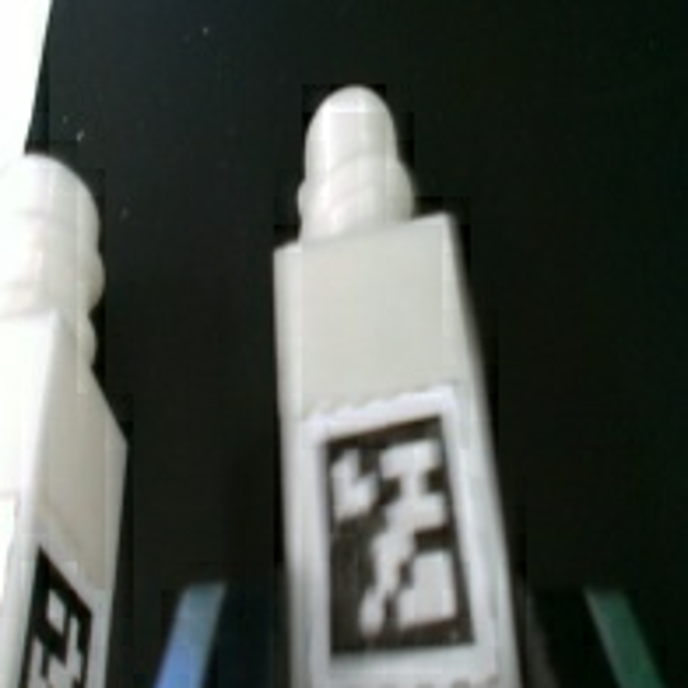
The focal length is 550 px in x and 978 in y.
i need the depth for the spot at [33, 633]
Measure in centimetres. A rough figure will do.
8 cm
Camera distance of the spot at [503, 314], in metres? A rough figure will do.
0.12 m
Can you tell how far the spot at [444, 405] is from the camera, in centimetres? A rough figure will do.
7 cm
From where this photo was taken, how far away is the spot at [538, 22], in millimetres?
148 mm
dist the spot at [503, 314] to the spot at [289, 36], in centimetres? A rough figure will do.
7 cm
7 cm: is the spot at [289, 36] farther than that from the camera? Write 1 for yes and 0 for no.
1
